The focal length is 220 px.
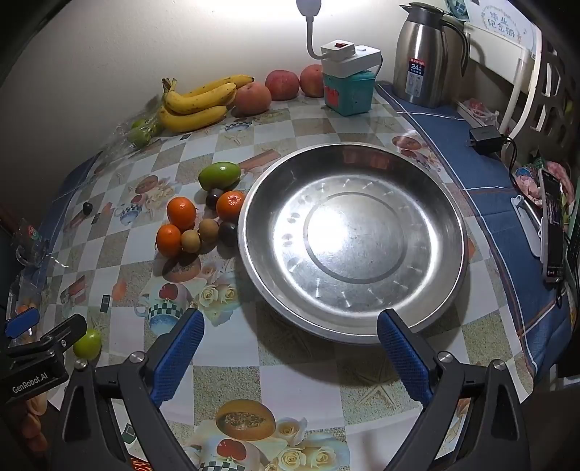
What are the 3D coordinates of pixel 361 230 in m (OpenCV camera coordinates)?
(0.078, -0.020, 0.230)

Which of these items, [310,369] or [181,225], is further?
[181,225]

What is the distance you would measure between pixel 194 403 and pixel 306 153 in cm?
30.1

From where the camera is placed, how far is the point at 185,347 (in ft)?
0.28

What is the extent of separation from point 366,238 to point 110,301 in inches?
13.01

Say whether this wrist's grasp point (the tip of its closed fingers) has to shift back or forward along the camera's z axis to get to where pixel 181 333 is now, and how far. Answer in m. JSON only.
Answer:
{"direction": "back", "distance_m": 0.045}

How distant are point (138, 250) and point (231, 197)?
0.513 ft

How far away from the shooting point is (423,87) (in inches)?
12.96

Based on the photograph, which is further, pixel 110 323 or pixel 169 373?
pixel 110 323

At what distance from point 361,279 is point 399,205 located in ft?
0.35

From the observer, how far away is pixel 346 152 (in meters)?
0.26

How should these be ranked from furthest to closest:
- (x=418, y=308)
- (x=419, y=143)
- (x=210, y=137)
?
(x=210, y=137) → (x=419, y=143) → (x=418, y=308)

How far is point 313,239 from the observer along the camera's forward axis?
231 millimetres

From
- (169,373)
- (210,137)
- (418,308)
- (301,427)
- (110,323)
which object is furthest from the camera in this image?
(210,137)

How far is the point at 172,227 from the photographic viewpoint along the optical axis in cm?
22.5

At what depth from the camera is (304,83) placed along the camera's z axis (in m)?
0.38

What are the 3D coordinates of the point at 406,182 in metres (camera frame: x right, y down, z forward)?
(0.147, -0.084, 0.242)

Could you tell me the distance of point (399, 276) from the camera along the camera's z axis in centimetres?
20.0

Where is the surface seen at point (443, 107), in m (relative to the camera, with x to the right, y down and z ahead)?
(0.390, -0.357, 0.371)

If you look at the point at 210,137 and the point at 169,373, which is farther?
the point at 210,137

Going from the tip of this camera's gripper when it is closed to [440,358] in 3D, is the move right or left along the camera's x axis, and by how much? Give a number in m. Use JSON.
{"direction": "right", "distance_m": 0.057}

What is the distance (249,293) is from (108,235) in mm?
277

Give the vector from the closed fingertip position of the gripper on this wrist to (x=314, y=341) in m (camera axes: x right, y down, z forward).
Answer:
(0.021, 0.044, 0.053)

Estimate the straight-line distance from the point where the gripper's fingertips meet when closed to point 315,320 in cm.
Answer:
4.8

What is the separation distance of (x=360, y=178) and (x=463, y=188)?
165 millimetres

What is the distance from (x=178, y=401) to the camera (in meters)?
0.16

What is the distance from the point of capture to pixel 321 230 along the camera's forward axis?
23.5 centimetres
